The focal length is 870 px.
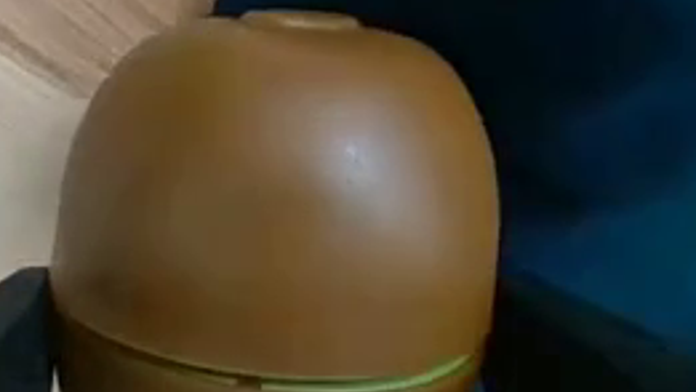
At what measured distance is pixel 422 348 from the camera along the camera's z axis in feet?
0.298

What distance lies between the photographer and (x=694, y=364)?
0.084 metres

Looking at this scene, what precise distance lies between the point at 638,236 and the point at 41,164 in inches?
3.30

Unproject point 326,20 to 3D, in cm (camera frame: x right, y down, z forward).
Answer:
(-0.3, -2.0, 9.6)

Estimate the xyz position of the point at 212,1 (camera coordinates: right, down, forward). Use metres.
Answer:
(-0.019, -0.027, 0.120)

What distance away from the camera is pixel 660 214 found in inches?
4.55

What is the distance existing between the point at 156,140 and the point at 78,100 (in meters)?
0.043

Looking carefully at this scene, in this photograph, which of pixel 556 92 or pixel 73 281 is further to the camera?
pixel 556 92

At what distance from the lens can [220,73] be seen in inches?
3.42

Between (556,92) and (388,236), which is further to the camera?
(556,92)

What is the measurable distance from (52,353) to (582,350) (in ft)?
0.186

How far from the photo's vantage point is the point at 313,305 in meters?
0.085

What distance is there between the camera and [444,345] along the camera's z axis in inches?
3.65

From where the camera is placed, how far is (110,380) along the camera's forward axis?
9.0 centimetres

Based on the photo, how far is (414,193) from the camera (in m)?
0.089

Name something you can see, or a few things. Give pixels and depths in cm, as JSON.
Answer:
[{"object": "brown egg-shaped fruit", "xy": [281, 300], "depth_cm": 8.4}]

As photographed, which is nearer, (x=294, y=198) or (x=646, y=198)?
(x=294, y=198)
